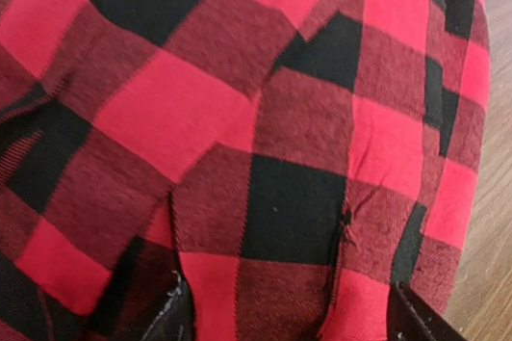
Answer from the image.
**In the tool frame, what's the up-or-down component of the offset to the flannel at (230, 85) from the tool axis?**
Up 0.055 meters.

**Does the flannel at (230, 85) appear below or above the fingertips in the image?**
Above.

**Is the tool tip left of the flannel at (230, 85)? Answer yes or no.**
No.

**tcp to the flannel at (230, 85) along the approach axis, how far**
0.048 meters.

